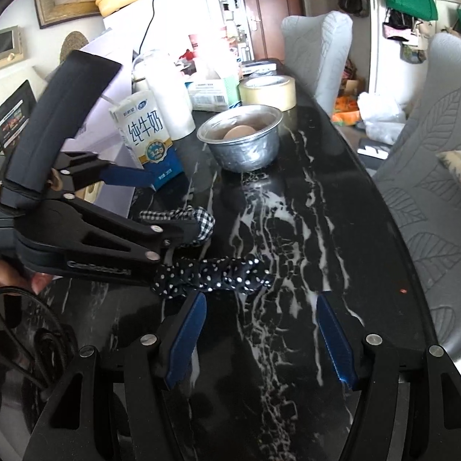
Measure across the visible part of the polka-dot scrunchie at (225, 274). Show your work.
Physical size ≈ 2.4 cm
Opposite edges: (211, 258), (213, 291)
Apparent size = √((213 - 211)² + (291 - 258)²) = 33 px
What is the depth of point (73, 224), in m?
0.09
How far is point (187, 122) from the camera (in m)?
0.34
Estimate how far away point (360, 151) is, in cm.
124.9
